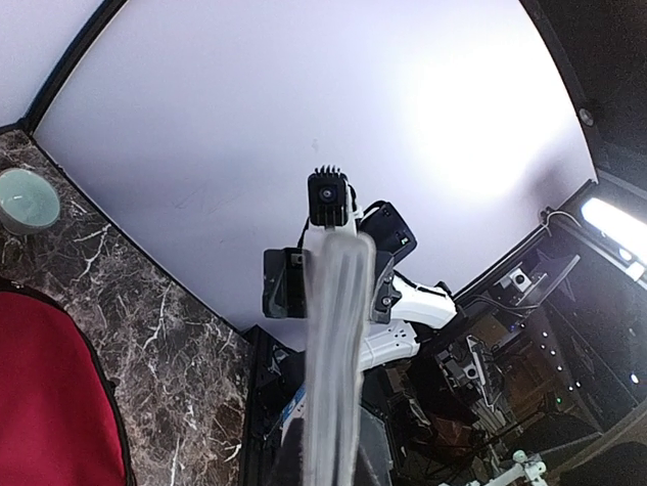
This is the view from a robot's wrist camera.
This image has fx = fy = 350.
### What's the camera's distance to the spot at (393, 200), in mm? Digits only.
720

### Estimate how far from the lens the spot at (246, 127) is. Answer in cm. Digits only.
63.6

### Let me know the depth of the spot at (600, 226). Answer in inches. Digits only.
21.9

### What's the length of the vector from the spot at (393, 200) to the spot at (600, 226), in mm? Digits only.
450

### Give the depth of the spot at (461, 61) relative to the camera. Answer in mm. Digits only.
603

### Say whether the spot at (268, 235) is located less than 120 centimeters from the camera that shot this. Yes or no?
Yes

